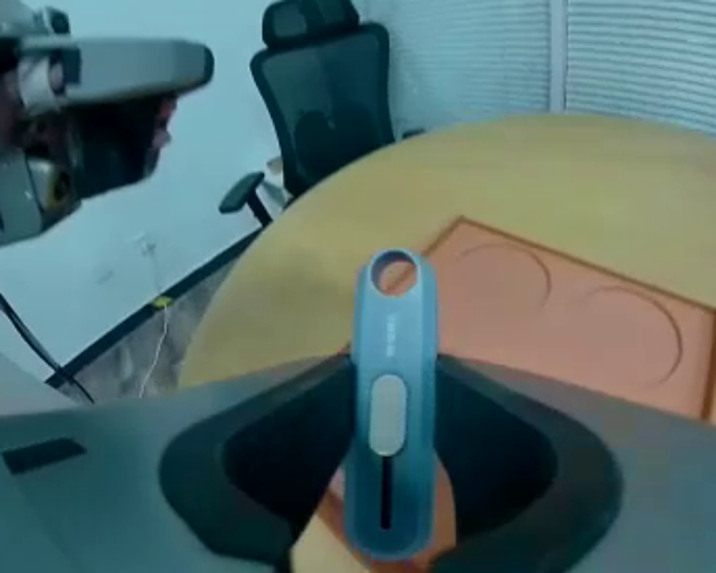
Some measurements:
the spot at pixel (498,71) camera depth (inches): 28
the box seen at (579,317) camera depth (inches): 8
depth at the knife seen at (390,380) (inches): 4
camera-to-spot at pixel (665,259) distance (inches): 10
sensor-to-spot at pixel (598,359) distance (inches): 7
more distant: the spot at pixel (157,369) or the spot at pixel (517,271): spot at pixel (157,369)
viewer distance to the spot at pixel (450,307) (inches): 9
